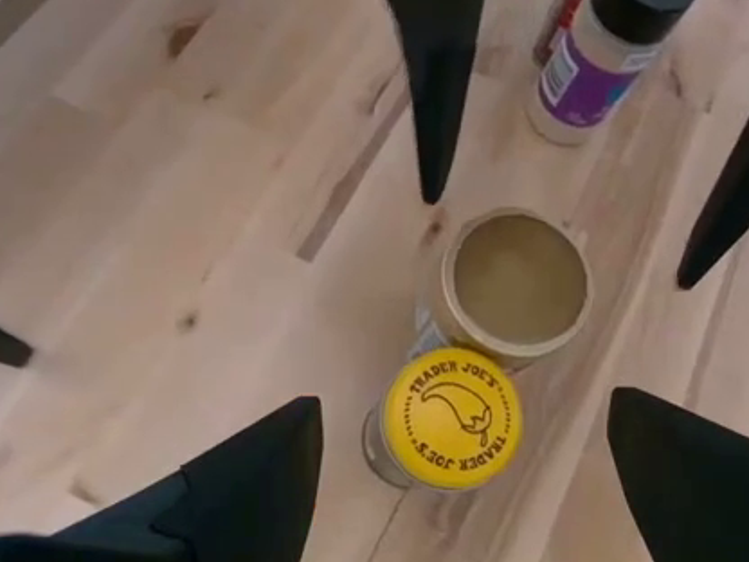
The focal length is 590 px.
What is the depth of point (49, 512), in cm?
27.0
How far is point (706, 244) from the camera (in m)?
0.17
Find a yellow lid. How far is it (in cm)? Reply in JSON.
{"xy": [452, 415], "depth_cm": 19.9}
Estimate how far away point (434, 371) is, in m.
0.20
